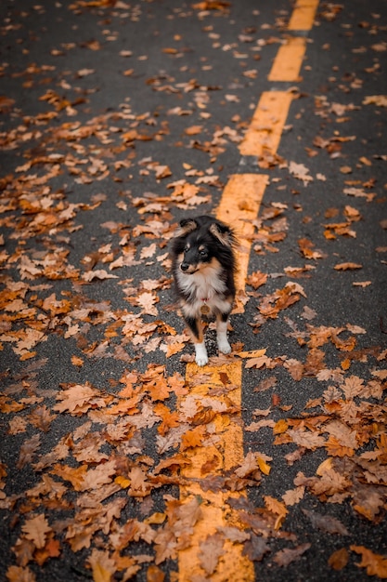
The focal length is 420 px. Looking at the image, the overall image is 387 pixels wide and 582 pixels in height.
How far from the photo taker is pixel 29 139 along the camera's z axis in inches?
264

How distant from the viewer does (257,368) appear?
11.8 ft

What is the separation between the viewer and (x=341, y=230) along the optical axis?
188 inches

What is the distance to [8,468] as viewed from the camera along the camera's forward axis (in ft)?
9.95

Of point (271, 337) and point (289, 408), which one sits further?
point (271, 337)

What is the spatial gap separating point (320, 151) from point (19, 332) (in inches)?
178

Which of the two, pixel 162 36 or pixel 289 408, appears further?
pixel 162 36

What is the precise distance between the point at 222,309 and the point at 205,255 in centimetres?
55

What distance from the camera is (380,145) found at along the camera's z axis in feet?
19.1

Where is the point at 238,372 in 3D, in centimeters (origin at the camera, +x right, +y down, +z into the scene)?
(39, 69, 360)

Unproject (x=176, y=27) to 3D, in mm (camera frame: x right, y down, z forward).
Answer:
(-370, -5826, 9398)

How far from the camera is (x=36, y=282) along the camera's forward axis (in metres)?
4.58

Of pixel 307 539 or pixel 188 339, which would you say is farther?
pixel 188 339

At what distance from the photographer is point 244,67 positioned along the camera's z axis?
783 centimetres

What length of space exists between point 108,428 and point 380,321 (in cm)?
255

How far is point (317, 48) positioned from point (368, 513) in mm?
8128

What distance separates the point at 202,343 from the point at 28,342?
1.65 m

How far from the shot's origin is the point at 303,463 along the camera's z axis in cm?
294

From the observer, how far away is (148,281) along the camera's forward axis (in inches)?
176

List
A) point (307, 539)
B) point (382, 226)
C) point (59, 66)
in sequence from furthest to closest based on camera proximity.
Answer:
point (59, 66), point (382, 226), point (307, 539)

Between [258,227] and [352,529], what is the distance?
318cm

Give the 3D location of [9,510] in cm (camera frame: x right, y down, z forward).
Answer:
(-121, 144, 279)

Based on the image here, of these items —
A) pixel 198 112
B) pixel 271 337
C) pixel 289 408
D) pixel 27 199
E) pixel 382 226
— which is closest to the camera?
pixel 289 408
